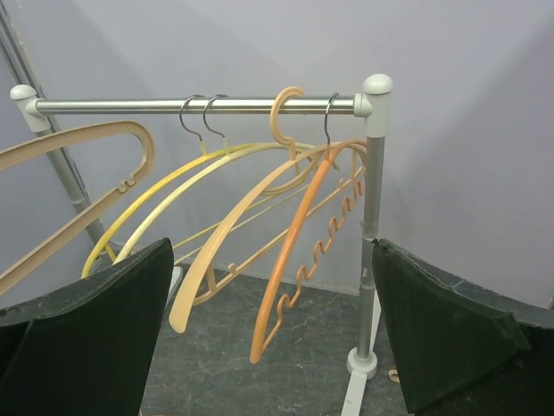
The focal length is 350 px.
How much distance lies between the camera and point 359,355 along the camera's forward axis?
671 millimetres

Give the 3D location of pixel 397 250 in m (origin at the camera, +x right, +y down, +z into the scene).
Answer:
(0.043, 0.015, 0.125)

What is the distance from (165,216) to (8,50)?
1.609 feet

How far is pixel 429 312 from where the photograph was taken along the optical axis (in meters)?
0.10

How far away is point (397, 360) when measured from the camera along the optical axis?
0.12 meters

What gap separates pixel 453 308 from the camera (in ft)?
0.27

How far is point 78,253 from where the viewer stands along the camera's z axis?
1008 mm

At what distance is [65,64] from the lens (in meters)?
0.74

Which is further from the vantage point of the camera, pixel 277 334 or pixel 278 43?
pixel 277 334

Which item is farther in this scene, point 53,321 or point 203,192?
point 203,192

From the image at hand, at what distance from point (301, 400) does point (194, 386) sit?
0.700 feet

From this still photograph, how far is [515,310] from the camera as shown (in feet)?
0.24

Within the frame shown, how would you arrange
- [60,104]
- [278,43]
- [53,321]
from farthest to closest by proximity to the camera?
[278,43]
[60,104]
[53,321]

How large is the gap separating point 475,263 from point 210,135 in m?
0.61

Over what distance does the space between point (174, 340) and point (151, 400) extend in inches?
5.17

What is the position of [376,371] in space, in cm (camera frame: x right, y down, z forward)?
(19.7, 32.4, 68.4)

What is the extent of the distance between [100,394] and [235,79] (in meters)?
0.62

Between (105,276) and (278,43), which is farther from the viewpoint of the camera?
(278,43)

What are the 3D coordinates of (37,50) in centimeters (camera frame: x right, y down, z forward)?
(-51.6, -34.0, 74.2)

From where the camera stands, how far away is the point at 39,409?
6.9cm

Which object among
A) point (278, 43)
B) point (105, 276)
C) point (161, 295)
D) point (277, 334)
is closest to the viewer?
point (105, 276)

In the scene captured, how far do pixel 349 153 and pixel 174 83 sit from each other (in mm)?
367

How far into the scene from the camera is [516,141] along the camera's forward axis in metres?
0.57
